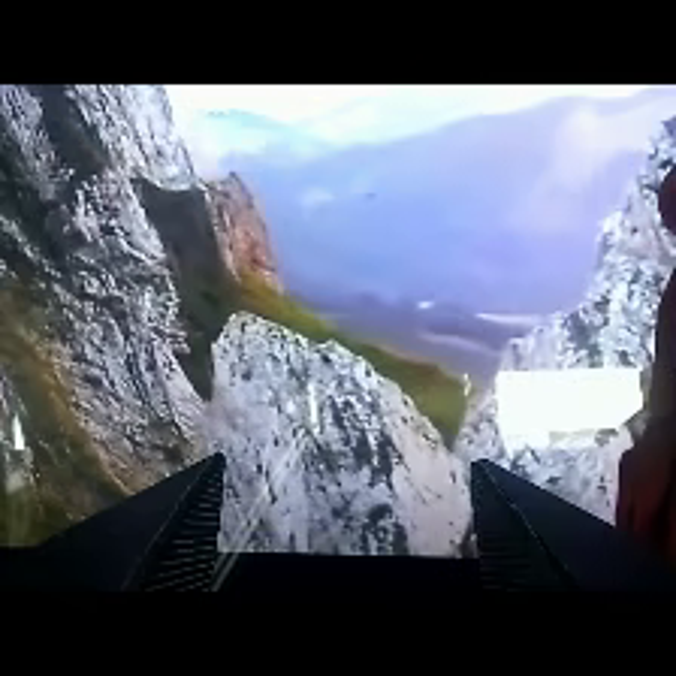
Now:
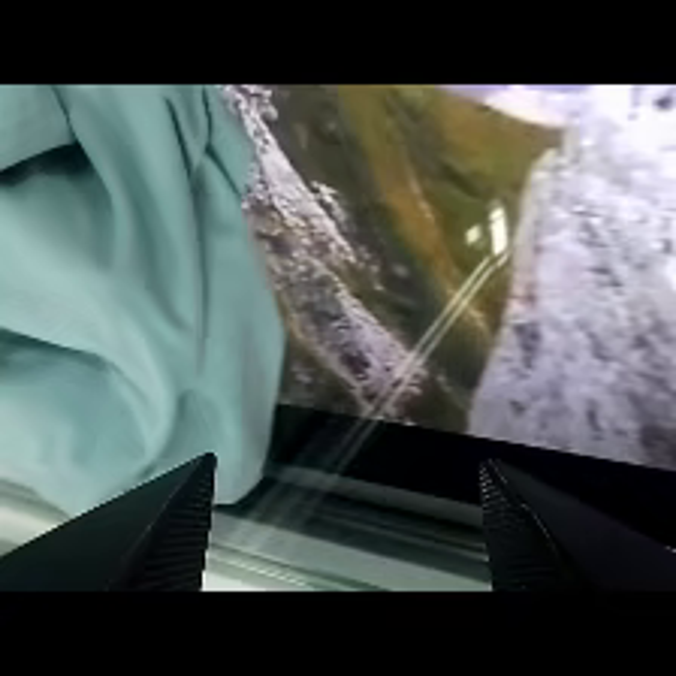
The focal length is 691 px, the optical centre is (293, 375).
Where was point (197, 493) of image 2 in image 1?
on the gripper
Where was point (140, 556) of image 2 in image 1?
on the gripper
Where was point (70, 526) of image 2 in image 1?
on the gripper
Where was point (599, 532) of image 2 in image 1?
on the gripper
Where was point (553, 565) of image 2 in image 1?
on the gripper
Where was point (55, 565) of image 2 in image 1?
on the gripper
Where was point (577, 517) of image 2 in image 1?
on the gripper
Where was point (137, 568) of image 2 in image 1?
on the gripper
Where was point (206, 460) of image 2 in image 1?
on the gripper
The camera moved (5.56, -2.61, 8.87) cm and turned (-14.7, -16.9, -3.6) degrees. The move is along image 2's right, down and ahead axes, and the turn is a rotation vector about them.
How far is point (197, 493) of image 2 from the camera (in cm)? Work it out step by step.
Match in image 1: it moves with the camera, so can't triangulate
Depth by eye ~ 15.4 cm
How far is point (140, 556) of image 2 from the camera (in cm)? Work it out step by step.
Match in image 1: it moves with the camera, so can't triangulate
Depth by eye ~ 12.4 cm
